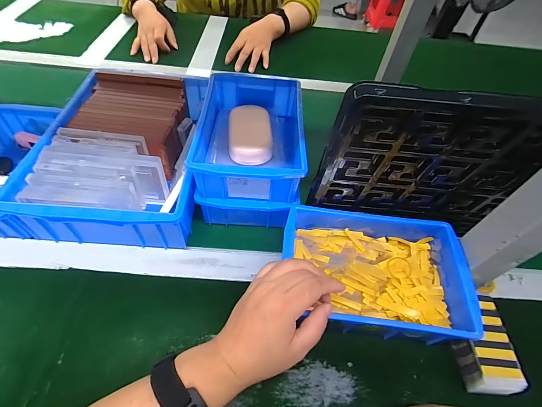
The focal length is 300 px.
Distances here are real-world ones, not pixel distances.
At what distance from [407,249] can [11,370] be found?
1.460ft

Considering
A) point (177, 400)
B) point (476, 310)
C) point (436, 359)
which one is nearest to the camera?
point (177, 400)

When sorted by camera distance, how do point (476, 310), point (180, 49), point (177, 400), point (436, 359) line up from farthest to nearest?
point (180, 49) → point (436, 359) → point (476, 310) → point (177, 400)

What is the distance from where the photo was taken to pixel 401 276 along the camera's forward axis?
0.35 meters

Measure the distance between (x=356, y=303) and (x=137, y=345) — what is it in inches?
9.43

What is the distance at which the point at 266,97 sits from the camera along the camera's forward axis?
451mm

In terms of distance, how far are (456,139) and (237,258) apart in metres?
0.27

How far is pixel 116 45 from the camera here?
2.234 feet

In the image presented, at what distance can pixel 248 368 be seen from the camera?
0.803 ft

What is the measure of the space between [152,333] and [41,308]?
0.13 metres

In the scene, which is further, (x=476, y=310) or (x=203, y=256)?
(x=203, y=256)

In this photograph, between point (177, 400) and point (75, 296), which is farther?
point (75, 296)

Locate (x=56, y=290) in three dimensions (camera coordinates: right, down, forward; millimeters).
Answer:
(-246, 99, 340)

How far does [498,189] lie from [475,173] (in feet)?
0.13

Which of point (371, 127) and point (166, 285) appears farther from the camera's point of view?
point (166, 285)

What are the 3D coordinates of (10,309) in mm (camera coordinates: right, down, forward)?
(-285, 116, 325)

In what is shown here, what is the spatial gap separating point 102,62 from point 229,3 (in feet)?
1.34

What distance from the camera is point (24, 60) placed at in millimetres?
625

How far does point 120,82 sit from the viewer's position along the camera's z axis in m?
0.47

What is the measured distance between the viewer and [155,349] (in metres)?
0.31

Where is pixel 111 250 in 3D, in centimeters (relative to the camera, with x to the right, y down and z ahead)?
(-20.3, 5.9, 37.7)

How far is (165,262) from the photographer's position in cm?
37.0

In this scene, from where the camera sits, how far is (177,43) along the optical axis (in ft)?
2.27
